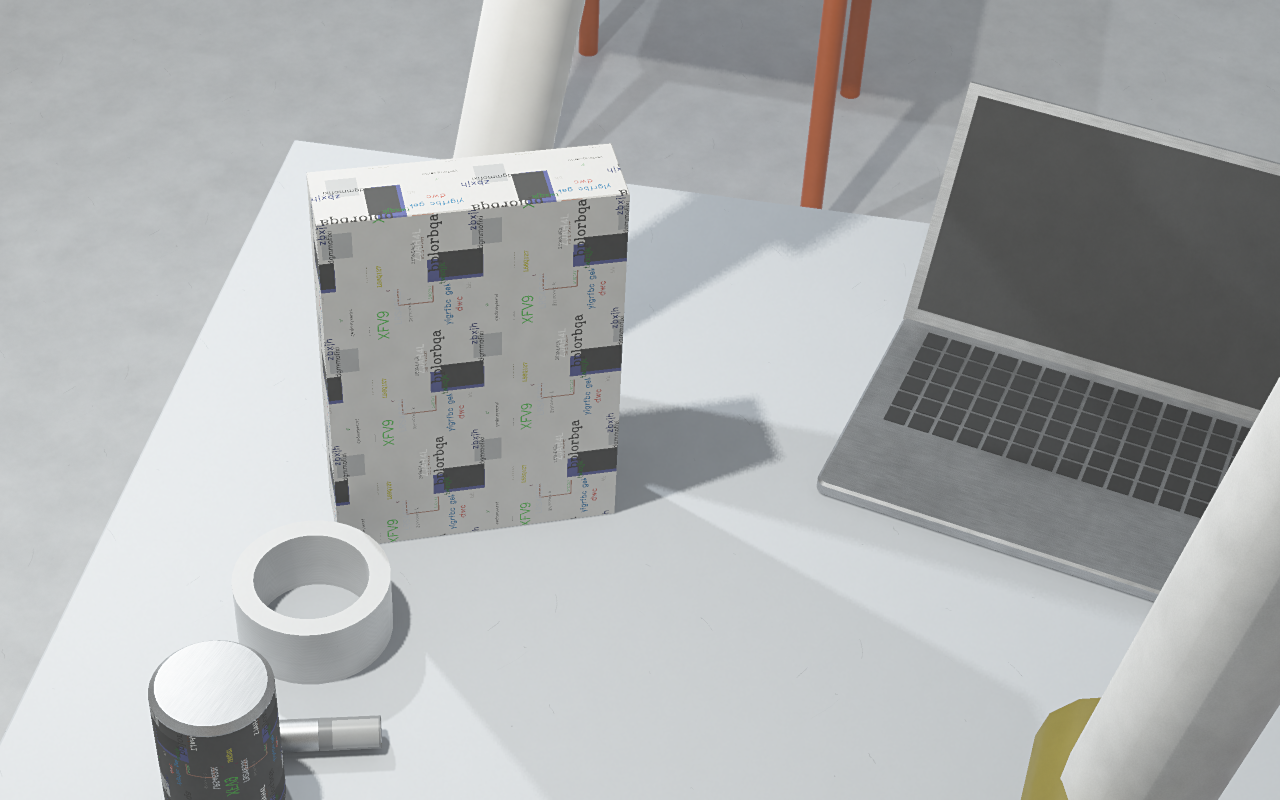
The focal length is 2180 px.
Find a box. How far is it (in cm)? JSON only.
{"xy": [471, 338], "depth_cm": 142.0}
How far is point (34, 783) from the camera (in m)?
1.360
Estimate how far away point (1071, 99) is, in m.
3.086
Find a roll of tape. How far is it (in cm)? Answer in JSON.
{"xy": [314, 564], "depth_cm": 148.2}
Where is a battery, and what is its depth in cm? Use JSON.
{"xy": [331, 733], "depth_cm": 137.6}
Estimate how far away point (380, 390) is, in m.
1.432
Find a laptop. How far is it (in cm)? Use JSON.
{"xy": [1074, 343], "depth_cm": 167.9}
